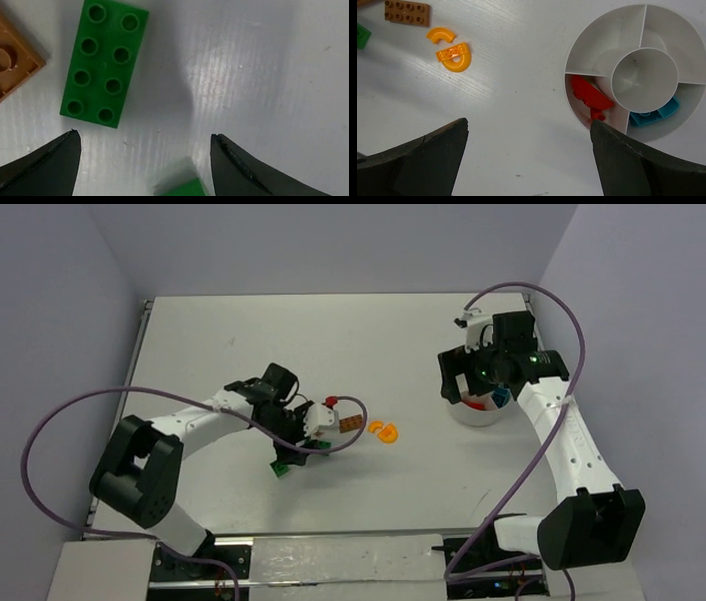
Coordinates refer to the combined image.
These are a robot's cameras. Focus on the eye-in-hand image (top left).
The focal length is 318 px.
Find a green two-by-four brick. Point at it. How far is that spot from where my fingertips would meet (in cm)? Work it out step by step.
Where the fingertips would meet: at (143, 140), depth: about 14.9 cm
Green two-by-four brick: at (104, 59), depth: about 16.1 cm
Forward = object depth - fingertip depth = 16.1 - 14.9 = 1.2 cm
Right of the fingertips: about -2.1 cm
Down from the fingertips: about -3.9 cm
Total distance = sqrt(forward^2 + right^2 + down^2) = sqrt(1.2^2 + (-2.1)^2 + (-3.9)^2) = 4.6 cm
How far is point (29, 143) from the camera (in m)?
0.178
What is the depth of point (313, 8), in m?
0.166
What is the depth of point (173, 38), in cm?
16.6
